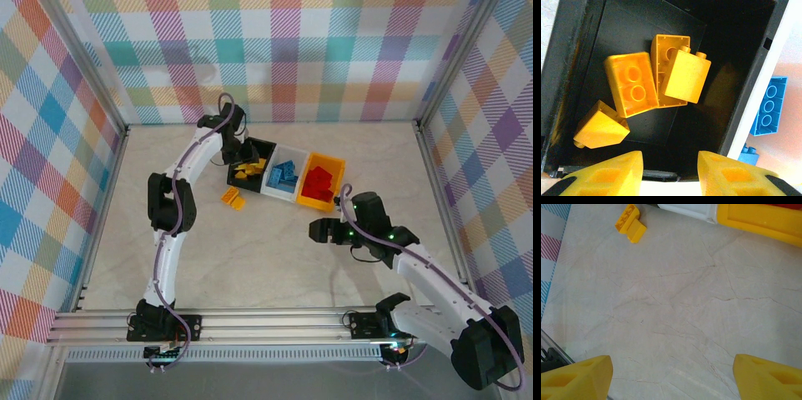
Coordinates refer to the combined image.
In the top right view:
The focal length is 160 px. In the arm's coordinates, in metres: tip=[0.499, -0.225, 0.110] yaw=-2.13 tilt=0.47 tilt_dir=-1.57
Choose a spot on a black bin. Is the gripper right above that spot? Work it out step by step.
Black bin: pixel (565, 61)
Where the gripper would land: (638, 117)
Offset right in the picture ≈ -0.046 m
Offset up in the picture ≈ 0.055 m
Picture right, in the arm's axes = (cos(yaw), sin(yaw)) = (cos(-2.13), sin(-2.13)) = (-0.531, -0.848)
Picture up, in the arm's axes = (-sin(yaw), cos(yaw)) = (0.848, -0.531)
Move = offset right · picture right + offset up · picture up = -0.046 · (-0.531, -0.848) + 0.055 · (0.848, -0.531) = (0.071, 0.010) m
Goal = tip + move = (0.499, -0.225) + (0.071, 0.010) = (0.570, -0.215) m
Length of the move = √(0.071² + 0.010²) = 0.072 m
Lined up (within 0.02 m)? 0.072 ≥ 0.02, so no
